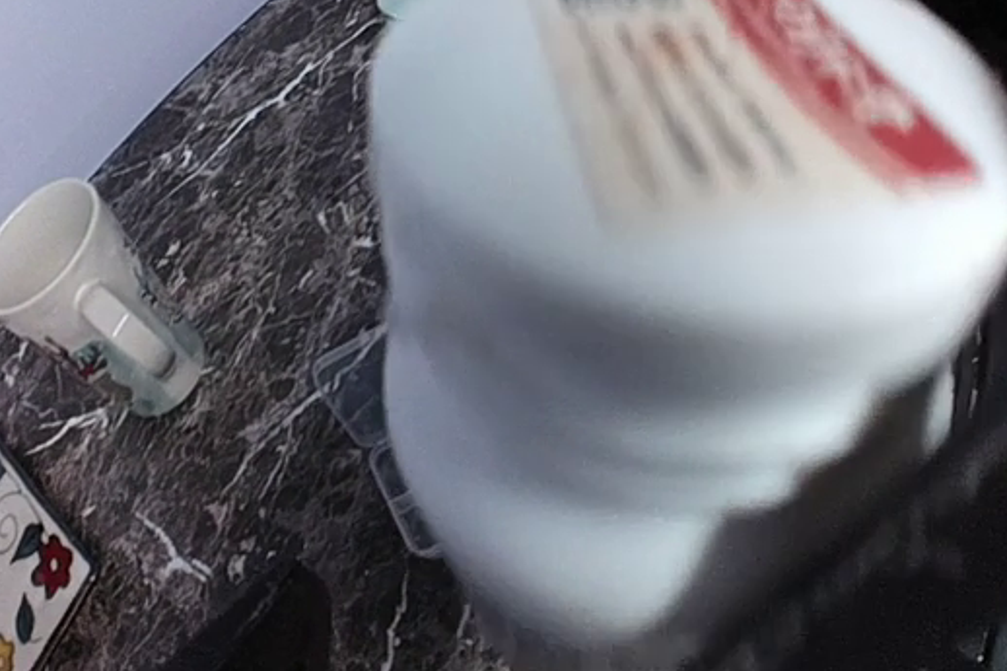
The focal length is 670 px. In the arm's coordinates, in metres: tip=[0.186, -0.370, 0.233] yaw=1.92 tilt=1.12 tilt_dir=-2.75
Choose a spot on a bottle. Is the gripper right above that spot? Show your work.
Bottle: at (700, 181)
Spot straight below the gripper: (560, 595)
Offset right in the picture: about 0.013 m
Offset up in the picture: about 0.002 m
Picture right, in the arm's axes = (cos(yaw), sin(yaw)) = (cos(1.92), sin(1.92)) = (-0.342, 0.940)
Picture up, in the arm's axes = (-sin(yaw), cos(yaw)) = (-0.940, -0.342)
Move = offset right * picture right + offset up * picture up = 0.013 * (-0.342, 0.940) + 0.002 * (-0.940, -0.342) = (-0.006, 0.012) m
Target = tip + move = (0.186, -0.370) + (-0.006, 0.012) = (0.180, -0.358) m
Length of the move = sqrt((-0.006)^2 + 0.012^2) = 0.013 m
Lined up (within 0.02 m)? 0.013 < 0.02, so yes
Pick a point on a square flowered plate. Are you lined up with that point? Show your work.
Square flowered plate: at (12, 574)
Spot straight below the gripper: (560, 595)
Offset right in the picture: about -0.365 m
Offset up in the picture: about 0.009 m
Picture right, in the arm's axes = (cos(yaw), sin(yaw)) = (cos(1.92), sin(1.92)) = (-0.342, 0.940)
Picture up, in the arm's axes = (-sin(yaw), cos(yaw)) = (-0.940, -0.342)
Move = offset right * picture right + offset up * picture up = -0.365 * (-0.342, 0.940) + 0.009 * (-0.940, -0.342) = (0.116, -0.346) m
Target = tip + move = (0.186, -0.370) + (0.116, -0.346) = (0.302, -0.716) m
Length of the move = sqrt(0.116^2 + (-0.346)^2) = 0.365 m
Lined up (within 0.02 m)? 0.365 >= 0.02, so no
